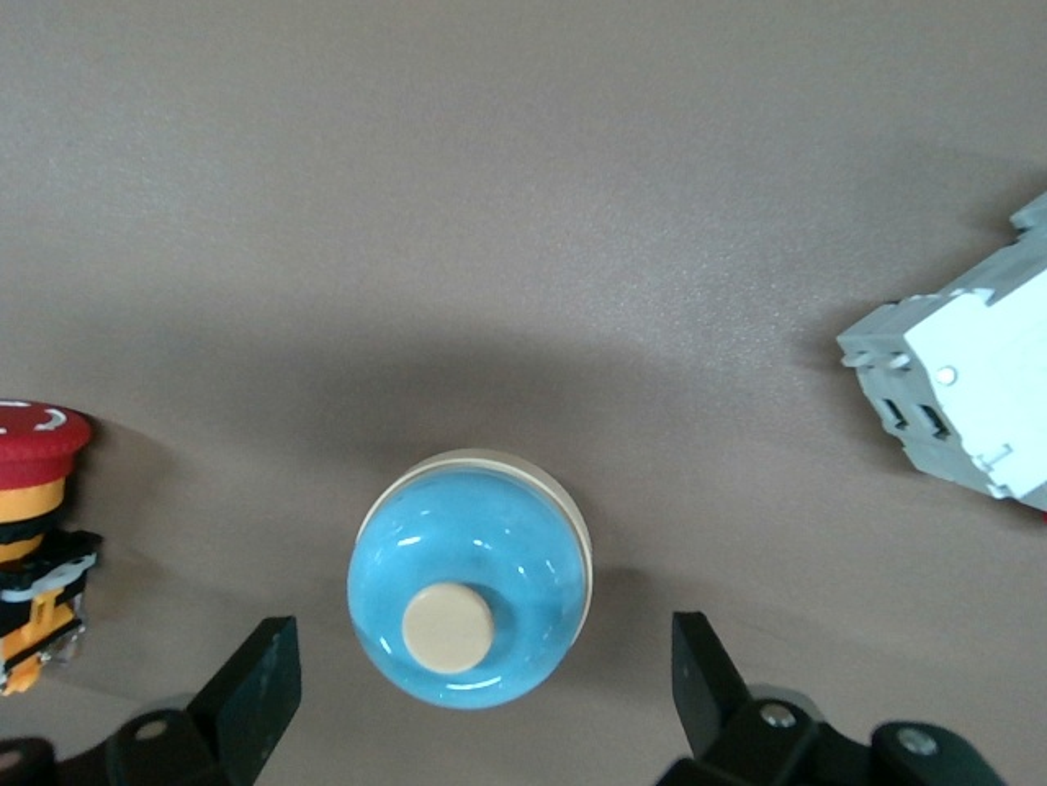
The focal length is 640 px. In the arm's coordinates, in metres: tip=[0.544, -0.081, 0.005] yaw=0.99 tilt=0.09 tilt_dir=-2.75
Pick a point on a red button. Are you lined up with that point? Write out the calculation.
Red button: pixel (41, 434)
Spot straight below the gripper: (485, 626)
Offset right in the image: about -0.111 m
Offset up in the image: about 0.051 m
Image right, in the arm's axes = (cos(yaw), sin(yaw)) = (cos(0.99), sin(0.99)) = (0.549, 0.836)
Image up, in the arm's axes = (-sin(yaw), cos(yaw)) = (-0.836, 0.549)
Move = offset right * image right + offset up * image up = -0.111 * (0.549, 0.836) + 0.051 * (-0.836, 0.549) = (-0.104, -0.065) m
Target = tip + move = (0.544, -0.081) + (-0.104, -0.065) = (0.440, -0.146) m
Distance to move = sqrt((-0.104)^2 + (-0.065)^2) = 0.123 m
Lined up (within 0.02 m)? 0.123 >= 0.02, so no
